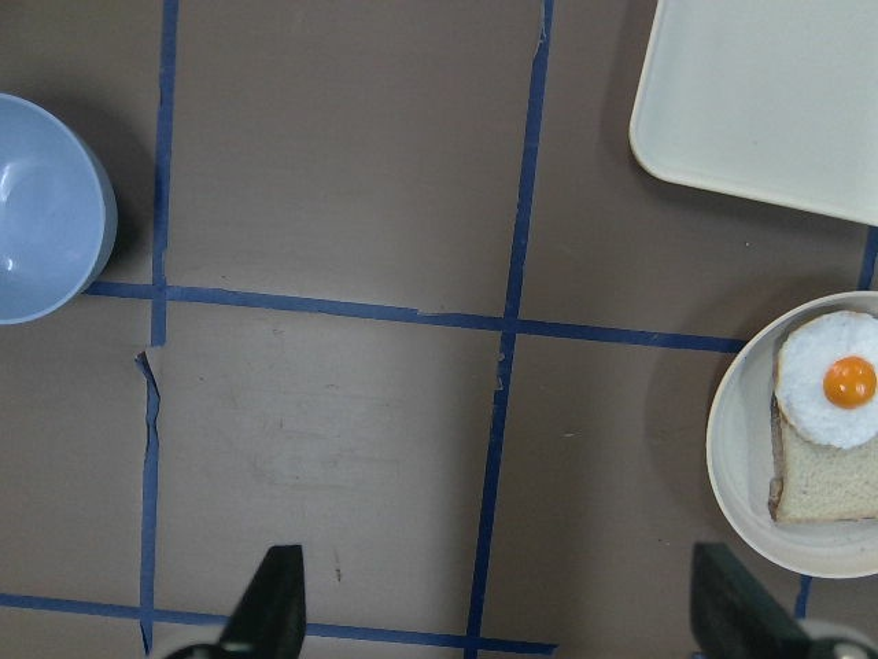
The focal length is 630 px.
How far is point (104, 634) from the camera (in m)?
0.47
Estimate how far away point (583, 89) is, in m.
0.42
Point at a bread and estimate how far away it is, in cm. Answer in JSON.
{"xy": [821, 483], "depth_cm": 43.7}
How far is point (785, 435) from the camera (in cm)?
43.3
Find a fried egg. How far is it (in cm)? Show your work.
Position in the image: (827, 360)
Edge pixels: (826, 315), (826, 444)
Span in pixels = 444 − 315 = 129 px
Physical span ≈ 8.7 cm
Distance = focal length × physical span / span in pixels = 630 × 8.7 / 129 = 42.5 cm
